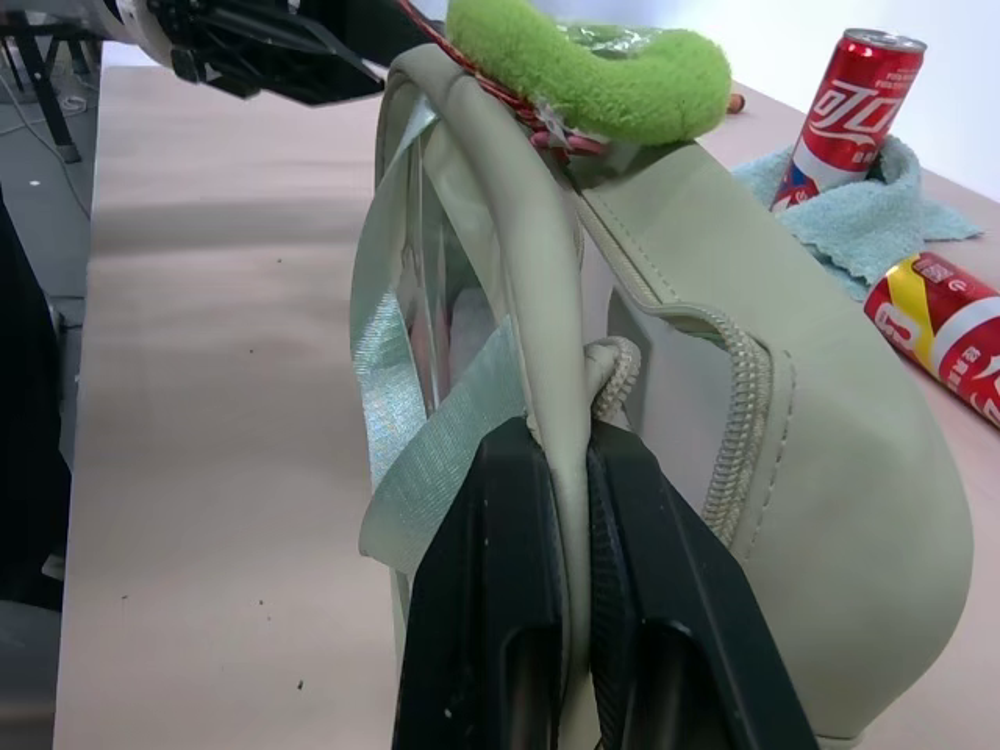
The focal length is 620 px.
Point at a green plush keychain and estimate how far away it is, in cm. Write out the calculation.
Position in the image: (650, 89)
Edges: (458, 48), (728, 100)
Size in pixels = sqrt((728 - 458)^2 + (100 - 48)^2) = 275 px
Physical size ≈ 6.4 cm
Distance from the camera = focal length * physical size / size in pixels = 620 * 6.4 / 275 = 14.4 cm
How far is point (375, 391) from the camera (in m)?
0.211
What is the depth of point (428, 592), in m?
0.063
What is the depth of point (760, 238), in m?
0.123
